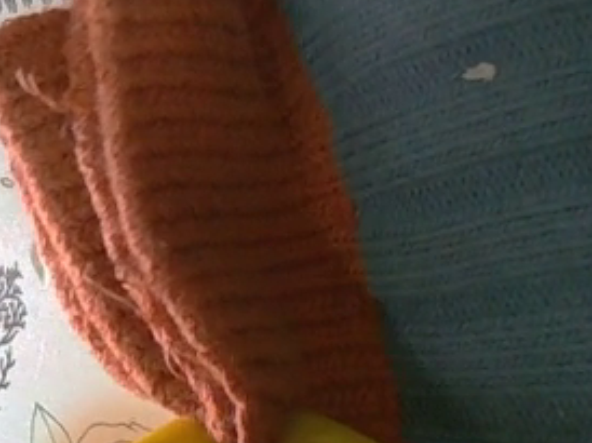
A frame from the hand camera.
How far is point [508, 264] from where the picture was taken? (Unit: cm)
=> 9.9 cm
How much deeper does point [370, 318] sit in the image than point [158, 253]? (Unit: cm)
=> 2.1 cm
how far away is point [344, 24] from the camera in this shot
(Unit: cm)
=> 10.2 cm
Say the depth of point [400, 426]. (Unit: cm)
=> 10.7 cm
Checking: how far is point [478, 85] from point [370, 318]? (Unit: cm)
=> 3.1 cm
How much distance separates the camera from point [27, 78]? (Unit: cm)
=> 8.8 cm
